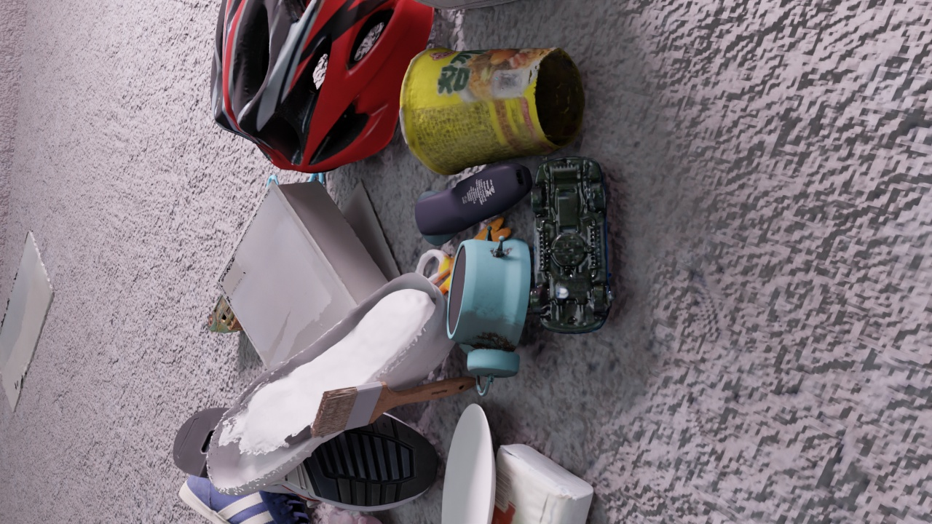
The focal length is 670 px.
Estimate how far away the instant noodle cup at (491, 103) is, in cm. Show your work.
Edge pixels: (399, 111), (583, 111)
Physical size across the line of sight: about 13.5 cm
Size in pixels = 583 - 399 = 184 px
Depth = focal length * physical size / size in pixels = 670 * 13.5 / 184 = 49.2 cm
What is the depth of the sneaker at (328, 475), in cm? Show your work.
Edge pixels: (172, 455), (438, 463)
Physical size across the line of sight: about 25.5 cm
Size in pixels = sqrt((438 - 172)^2 + (463 - 455)^2) = 266 px
Depth = focal length * physical size / size in pixels = 670 * 25.5 / 266 = 64.2 cm
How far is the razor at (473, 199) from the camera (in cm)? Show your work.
Edge pixels: (417, 227), (528, 168)
Physical size across the line of sight: about 9.7 cm
Size in pixels = sqrt((528 - 417)^2 + (227 - 168)^2) = 126 px
Depth = focal length * physical size / size in pixels = 670 * 9.7 / 126 = 51.6 cm
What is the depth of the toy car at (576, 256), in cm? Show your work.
Edge pixels: (571, 156), (571, 333)
Physical size across the line of sight: about 12.1 cm
Size in pixels = 333 - 156 = 177 px
Depth = focal length * physical size / size in pixels = 670 * 12.1 / 177 = 45.8 cm
